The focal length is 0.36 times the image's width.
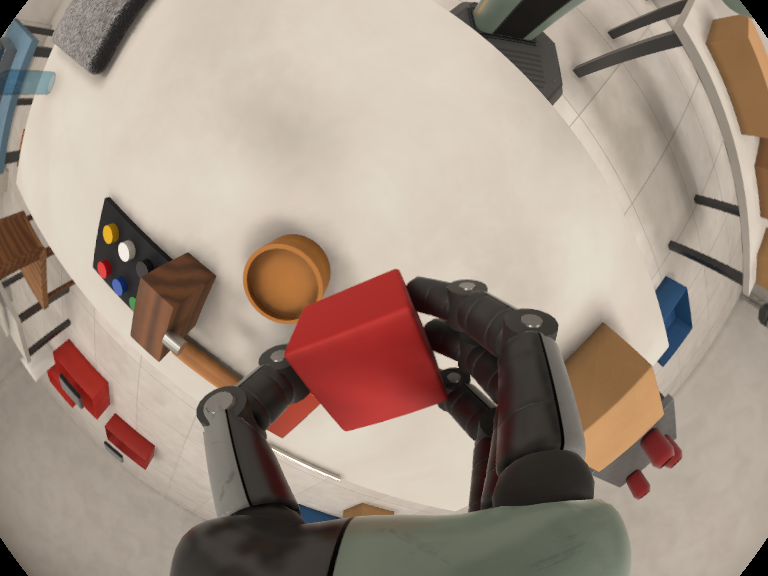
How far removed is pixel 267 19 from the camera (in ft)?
0.790

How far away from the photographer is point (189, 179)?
1.097ft

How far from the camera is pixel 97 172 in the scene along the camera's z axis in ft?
1.003

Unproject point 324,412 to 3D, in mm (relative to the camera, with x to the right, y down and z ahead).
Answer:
(-121, 252, 512)

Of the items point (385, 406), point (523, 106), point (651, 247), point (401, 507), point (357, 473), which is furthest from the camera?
point (401, 507)

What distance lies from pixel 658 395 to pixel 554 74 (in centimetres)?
104.8

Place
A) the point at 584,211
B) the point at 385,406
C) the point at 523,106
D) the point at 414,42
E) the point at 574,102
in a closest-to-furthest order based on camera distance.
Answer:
the point at 385,406, the point at 414,42, the point at 523,106, the point at 584,211, the point at 574,102

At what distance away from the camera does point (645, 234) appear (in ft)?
3.682

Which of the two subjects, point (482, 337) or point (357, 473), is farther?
point (357, 473)

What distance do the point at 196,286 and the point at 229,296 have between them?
2.85 inches

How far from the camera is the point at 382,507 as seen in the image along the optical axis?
2.185m

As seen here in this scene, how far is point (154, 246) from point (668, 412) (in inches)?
83.82

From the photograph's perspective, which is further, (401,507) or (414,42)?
(401,507)

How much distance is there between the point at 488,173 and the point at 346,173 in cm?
19.5

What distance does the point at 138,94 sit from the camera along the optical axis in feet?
0.856

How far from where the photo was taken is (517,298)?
1.361 feet

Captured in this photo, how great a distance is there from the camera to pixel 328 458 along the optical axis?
58.2cm

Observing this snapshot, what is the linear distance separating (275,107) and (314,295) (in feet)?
0.888

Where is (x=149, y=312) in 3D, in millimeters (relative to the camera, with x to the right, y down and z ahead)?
(-330, 34, 289)

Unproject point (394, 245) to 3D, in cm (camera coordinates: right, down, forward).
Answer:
(1.5, -5.9, 38.2)

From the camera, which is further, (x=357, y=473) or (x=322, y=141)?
(x=357, y=473)

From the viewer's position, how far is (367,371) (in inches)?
3.87

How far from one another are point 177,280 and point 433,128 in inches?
16.33
